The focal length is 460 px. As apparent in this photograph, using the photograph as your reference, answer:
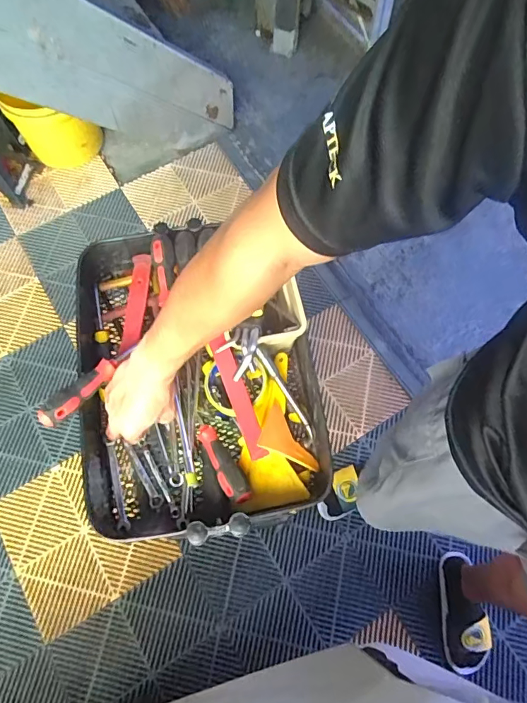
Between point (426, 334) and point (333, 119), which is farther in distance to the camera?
point (426, 334)

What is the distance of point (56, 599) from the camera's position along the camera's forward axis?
114.3cm

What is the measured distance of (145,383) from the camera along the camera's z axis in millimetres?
530

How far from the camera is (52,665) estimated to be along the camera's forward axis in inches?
43.11

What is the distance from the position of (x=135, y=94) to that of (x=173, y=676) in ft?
5.02

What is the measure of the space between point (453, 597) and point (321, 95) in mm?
1725

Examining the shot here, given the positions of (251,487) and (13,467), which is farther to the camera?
(13,467)

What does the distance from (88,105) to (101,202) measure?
0.34 metres

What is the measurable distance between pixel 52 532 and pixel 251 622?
1.848 feet

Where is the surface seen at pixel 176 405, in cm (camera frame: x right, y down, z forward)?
(-11.2, 6.9, 58.9)

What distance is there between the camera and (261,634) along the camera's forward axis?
113.2cm

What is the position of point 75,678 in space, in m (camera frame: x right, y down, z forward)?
(-0.448, 0.778, 1.088)

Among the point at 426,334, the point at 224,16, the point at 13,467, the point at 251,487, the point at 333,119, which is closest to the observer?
the point at 333,119

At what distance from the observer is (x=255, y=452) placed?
587 millimetres

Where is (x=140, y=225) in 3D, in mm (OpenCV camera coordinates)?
(-413, -423, 1537)

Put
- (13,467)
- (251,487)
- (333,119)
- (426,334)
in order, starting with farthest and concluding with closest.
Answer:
(426,334)
(13,467)
(251,487)
(333,119)

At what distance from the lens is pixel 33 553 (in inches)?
46.23

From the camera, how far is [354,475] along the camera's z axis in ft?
4.08

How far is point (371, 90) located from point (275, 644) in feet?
4.02

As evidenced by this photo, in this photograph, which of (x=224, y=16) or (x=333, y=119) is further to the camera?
(x=224, y=16)

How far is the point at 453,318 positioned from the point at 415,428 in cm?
100.7

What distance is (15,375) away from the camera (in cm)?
134.4

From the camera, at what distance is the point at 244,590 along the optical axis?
1.18 meters
